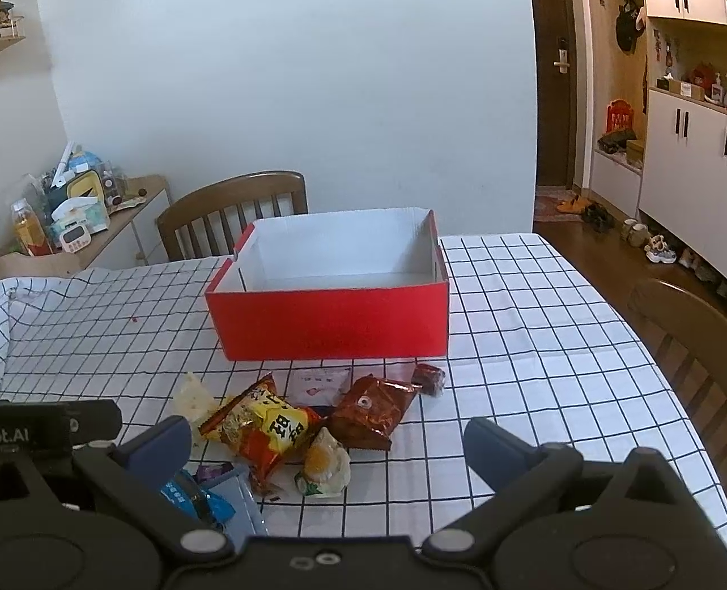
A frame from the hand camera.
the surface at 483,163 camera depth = 136.6 centimetres
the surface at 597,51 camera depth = 230.4 centimetres
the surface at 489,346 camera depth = 51.3 centimetres
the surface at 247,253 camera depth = 60.7 centimetres
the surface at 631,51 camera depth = 220.8 centimetres
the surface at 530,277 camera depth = 64.2 centimetres
